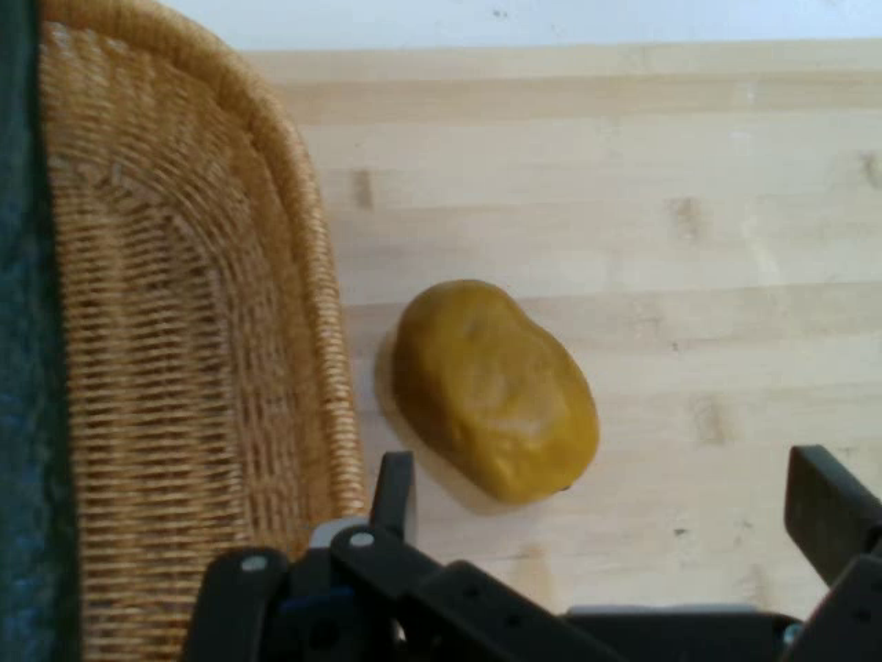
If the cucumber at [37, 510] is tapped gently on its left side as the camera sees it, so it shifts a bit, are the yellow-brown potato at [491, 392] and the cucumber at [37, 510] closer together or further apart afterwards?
closer together

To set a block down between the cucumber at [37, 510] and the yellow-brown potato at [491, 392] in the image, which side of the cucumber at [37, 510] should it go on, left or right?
right

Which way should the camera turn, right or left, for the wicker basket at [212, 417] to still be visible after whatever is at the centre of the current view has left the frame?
left

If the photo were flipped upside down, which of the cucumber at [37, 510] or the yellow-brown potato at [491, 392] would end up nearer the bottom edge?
the yellow-brown potato

